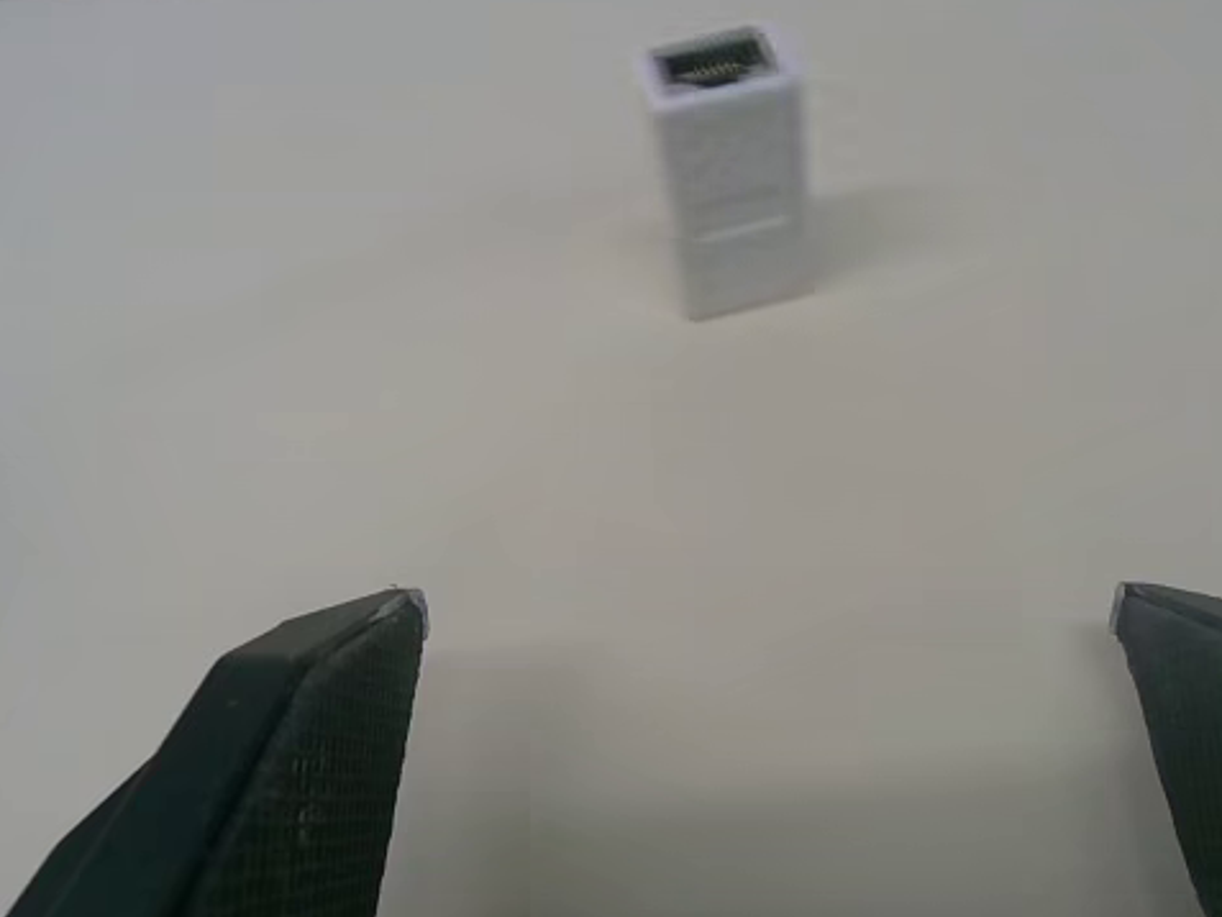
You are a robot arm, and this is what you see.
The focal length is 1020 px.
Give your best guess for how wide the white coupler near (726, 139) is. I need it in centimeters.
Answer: The span of the white coupler near (726, 139) from edge to edge is 1.7 centimeters.
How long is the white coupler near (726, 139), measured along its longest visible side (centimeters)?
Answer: Taking its longest dimension, the white coupler near (726, 139) measures about 3.5 centimeters.
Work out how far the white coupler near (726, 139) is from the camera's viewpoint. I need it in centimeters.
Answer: The distance from the camera to the white coupler near (726, 139) is 12.0 centimeters.
